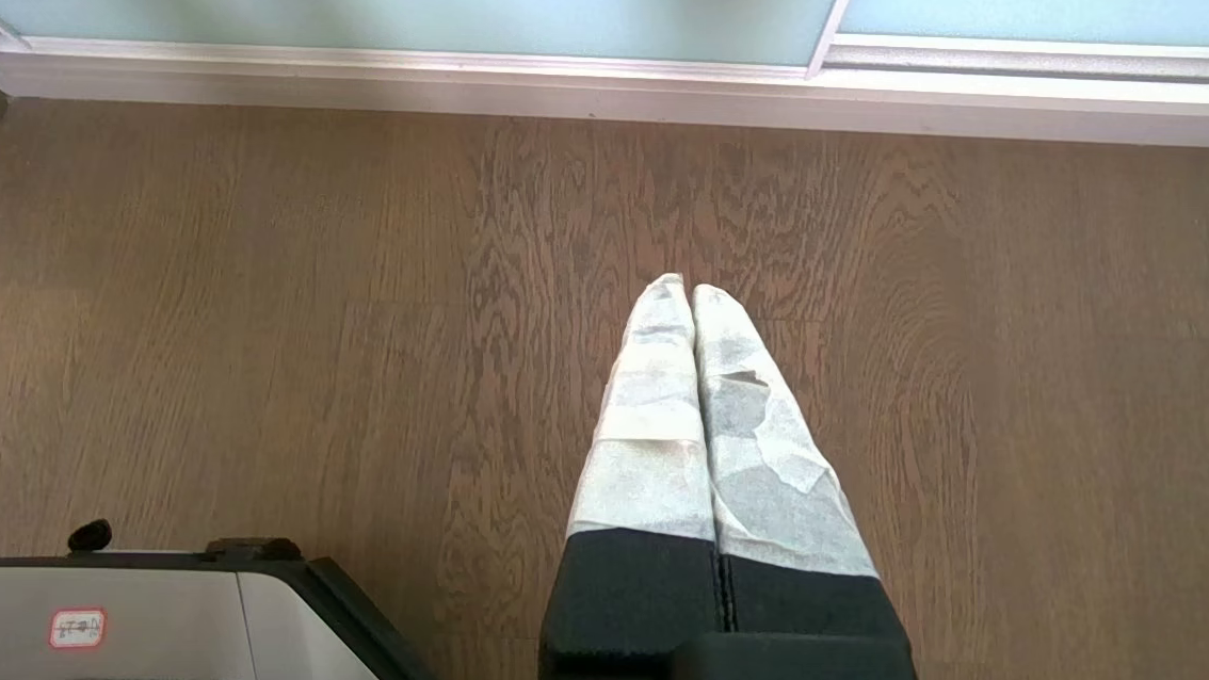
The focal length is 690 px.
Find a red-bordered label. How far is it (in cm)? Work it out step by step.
Pixel: (77, 628)
Endpoints: (49, 630), (105, 627)
Span in pixels = √((105 − 49)² + (630 − 627)²) = 56 px
Real span ≈ 3.4 cm
Distance = focal length × real span / span in pixels = 690 × 3.4 / 56 = 41.9 cm
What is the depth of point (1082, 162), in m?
0.757
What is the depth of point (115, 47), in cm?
71.5
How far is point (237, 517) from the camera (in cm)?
67.5
